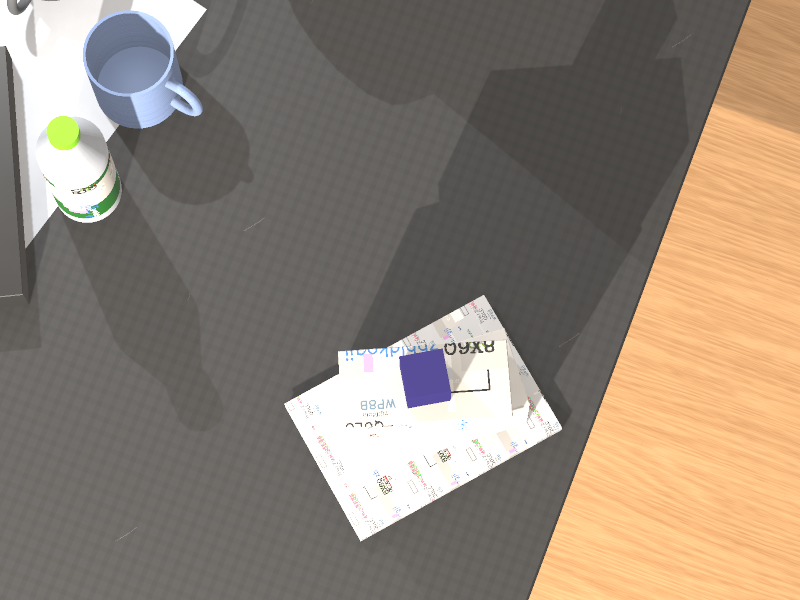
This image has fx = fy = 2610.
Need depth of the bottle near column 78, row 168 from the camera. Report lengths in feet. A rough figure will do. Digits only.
8
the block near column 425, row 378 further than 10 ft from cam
Nope.
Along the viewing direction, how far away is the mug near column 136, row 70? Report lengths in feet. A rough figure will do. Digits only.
9
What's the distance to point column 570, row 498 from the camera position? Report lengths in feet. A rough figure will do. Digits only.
11
